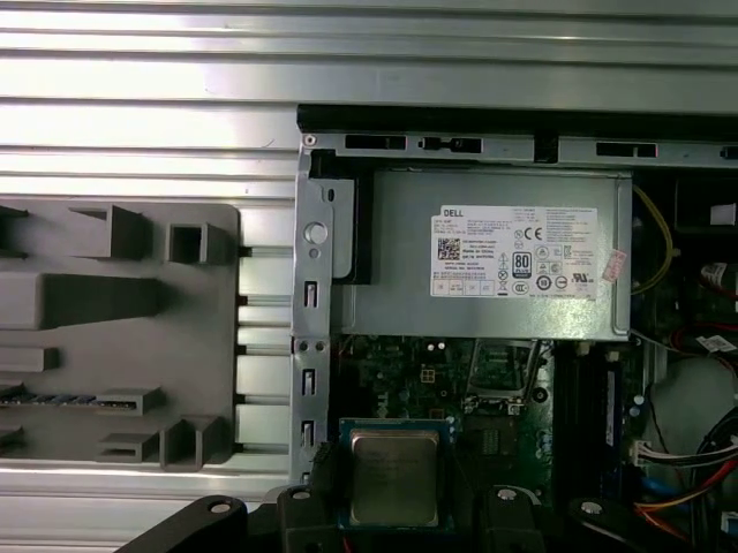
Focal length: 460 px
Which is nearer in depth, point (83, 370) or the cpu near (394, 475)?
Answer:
The cpu near (394, 475) sits closer.
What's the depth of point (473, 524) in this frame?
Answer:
Close to 11.3 centimeters.
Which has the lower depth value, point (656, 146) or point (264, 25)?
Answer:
Point (656, 146) is closer to the camera.
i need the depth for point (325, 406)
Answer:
19.7 centimeters from the camera.
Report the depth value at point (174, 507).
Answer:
The camera is 36.2 centimeters from point (174, 507).
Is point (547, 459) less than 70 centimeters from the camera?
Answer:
yes
